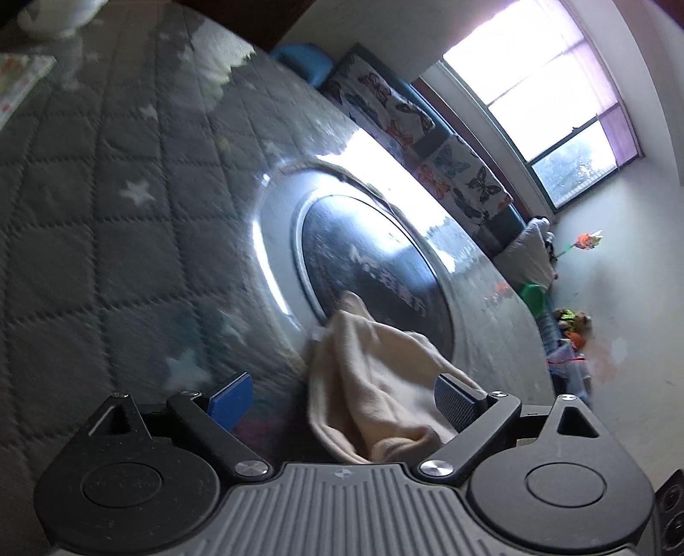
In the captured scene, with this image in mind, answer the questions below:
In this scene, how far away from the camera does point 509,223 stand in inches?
79.03

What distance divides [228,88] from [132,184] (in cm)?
21.9

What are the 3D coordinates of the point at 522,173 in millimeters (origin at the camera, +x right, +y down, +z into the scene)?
(1642, -1164, 2412)

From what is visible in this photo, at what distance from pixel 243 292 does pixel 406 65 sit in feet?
6.376

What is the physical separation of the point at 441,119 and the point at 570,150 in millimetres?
1761

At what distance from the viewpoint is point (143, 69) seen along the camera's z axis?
0.211 m

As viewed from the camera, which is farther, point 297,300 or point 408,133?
point 408,133

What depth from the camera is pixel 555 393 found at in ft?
4.893

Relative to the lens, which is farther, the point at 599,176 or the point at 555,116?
the point at 599,176

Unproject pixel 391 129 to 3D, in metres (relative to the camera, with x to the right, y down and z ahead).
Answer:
(0.260, -0.926, 1.536)

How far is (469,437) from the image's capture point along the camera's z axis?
74 millimetres

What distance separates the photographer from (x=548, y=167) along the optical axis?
7.982 ft

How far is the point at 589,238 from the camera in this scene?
6.629ft

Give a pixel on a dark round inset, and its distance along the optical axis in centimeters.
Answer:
(372,265), 32.3 centimeters

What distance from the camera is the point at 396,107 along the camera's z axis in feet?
4.824

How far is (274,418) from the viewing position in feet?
0.554

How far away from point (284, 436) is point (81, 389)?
11.4 centimetres

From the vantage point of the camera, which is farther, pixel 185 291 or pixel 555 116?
pixel 555 116

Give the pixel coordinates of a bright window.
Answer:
[555, 107]
